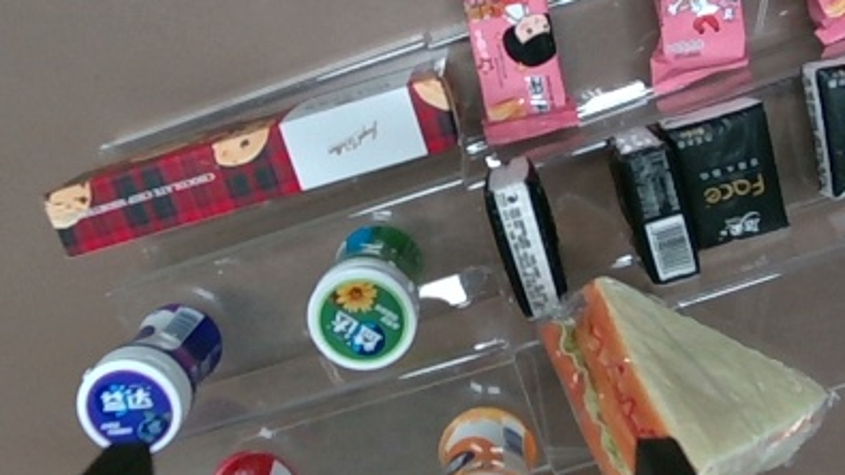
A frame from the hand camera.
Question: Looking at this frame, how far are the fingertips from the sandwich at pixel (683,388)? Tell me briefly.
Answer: Around 235 millimetres, I'd say.

